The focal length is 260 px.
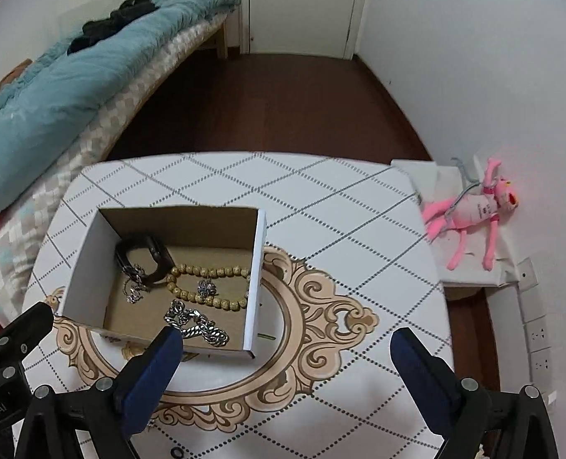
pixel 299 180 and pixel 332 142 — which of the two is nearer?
pixel 299 180

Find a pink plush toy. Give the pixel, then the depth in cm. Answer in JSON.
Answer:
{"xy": [471, 211], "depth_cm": 58.0}

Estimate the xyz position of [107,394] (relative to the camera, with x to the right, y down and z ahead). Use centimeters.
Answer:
(-5.4, 4.8, 5.2)

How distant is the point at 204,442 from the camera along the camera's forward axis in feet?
0.539

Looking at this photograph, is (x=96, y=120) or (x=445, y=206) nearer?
(x=96, y=120)

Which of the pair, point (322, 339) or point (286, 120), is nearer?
point (322, 339)

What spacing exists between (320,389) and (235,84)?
63.89 inches

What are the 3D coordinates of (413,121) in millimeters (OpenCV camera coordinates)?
(647, -561, 1096)

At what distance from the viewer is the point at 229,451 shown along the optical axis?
161mm

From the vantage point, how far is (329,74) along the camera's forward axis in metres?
1.567

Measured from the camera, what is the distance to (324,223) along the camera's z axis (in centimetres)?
30.0

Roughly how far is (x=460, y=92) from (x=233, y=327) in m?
1.051

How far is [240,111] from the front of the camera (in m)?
1.208

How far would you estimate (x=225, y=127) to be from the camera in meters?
1.125

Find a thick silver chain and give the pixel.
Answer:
(196, 326)

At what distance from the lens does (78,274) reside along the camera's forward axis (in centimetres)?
18.3

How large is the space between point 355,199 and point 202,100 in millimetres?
1306

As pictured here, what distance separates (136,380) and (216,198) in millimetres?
268

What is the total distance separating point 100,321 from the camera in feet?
0.688
